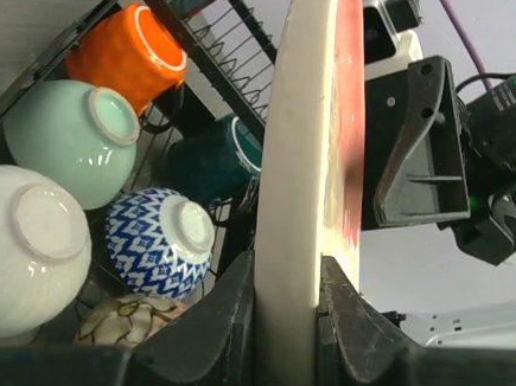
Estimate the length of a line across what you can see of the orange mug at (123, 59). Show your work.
Physical size ≈ 8.4 cm
Edge pixels: (95, 26), (155, 98)
Apparent size = √((155 − 95)² + (98 − 26)²) = 94 px
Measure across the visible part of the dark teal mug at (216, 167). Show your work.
Physical size ≈ 7.8 cm
Edge pixels: (199, 134), (232, 196)
Apparent size = √((232 − 199)² + (196 − 134)²) = 70 px
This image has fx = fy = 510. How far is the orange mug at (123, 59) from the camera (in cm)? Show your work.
Distance from the camera = focal length × physical size / apparent size = 510 × 8.4 / 94 = 45.6 cm
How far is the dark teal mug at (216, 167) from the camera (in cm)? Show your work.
Distance from the camera = focal length × physical size / apparent size = 510 × 7.8 / 70 = 56.8 cm
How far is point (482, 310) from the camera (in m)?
0.599
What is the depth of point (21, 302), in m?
0.317
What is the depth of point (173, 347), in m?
0.077
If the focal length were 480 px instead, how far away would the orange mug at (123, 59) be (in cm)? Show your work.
Distance from the camera = focal length × physical size / apparent size = 480 × 8.4 / 94 = 42.9 cm
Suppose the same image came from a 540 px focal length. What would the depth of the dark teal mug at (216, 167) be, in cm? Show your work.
Distance from the camera = focal length × physical size / apparent size = 540 × 7.8 / 70 = 60.2 cm
